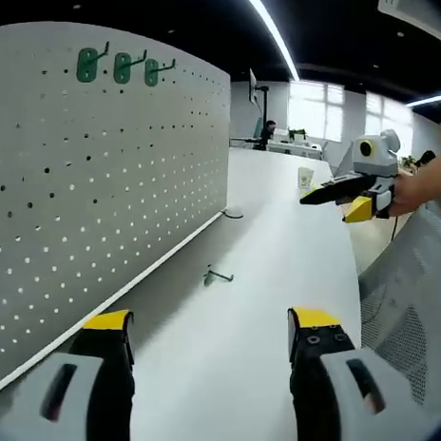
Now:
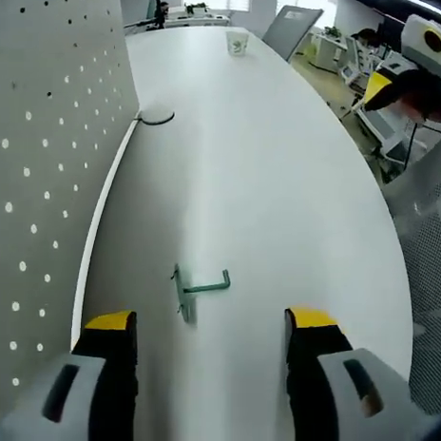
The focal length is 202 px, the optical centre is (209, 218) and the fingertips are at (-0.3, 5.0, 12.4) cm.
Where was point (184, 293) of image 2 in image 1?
[209, 272]
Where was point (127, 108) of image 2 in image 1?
[218, 202]
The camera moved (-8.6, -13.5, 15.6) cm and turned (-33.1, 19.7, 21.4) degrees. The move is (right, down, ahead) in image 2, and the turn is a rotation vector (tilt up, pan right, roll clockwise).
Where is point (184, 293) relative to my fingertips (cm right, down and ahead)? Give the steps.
Same point in image 1: (209, 272)
Lens distortion: small
Without the rotation = (209, 272) rotated by (33.1, -19.7, -21.4) degrees = (134, 163)
Shift in y = 163 - 293 = -130 px
Pixels from centre = 163 - 218 = -55 px
Depth = (focal length * move down - pixels from centre * move ahead) / shift = (202 * (-13.5) - (-55) * 15.6) / (-130) = (-2727 - (-858)) / (-130) = -1869 / (-130) = 14.4 cm
Right of the camera: about -1.9 cm
Down from the camera: about 5.7 cm
Offset = (right, down, depth) - fingertips = (-1.9, 5.7, 14.4) - (-0.3, 5.0, 12.4) = (-1.6, 0.7, 2.0) cm
If I closed now, would that point be between the fingertips? no
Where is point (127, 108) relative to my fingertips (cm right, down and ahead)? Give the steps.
Same point in image 1: (218, 202)
Lens distortion: too large to triangulate
Estimated depth: about 22.7 cm
Right of the camera: about -11.0 cm
Down from the camera: about -14.8 cm
Offset = (right, down, depth) - fingertips = (-11.0, -14.8, 22.7) - (-0.3, 5.0, 12.4) = (-10.7, -19.8, 10.3) cm
If I closed now, would that point be between the fingertips? no
